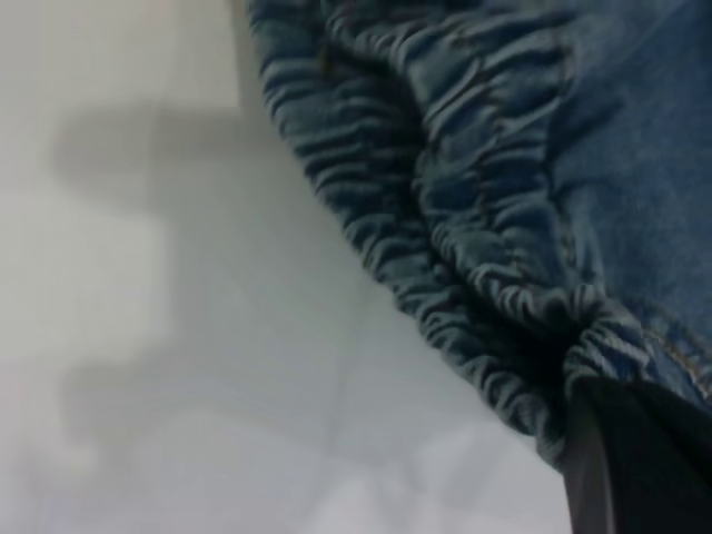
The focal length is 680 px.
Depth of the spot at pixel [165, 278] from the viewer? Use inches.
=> 8.8
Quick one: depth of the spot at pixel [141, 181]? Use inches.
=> 8.6
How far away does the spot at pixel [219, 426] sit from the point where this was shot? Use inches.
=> 9.1
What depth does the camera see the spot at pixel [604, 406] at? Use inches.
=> 4.3
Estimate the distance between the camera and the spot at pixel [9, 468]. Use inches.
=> 8.7
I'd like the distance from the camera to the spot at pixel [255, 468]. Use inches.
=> 9.3
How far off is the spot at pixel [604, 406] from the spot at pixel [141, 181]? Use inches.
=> 6.4
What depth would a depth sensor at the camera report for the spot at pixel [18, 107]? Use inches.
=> 8.1
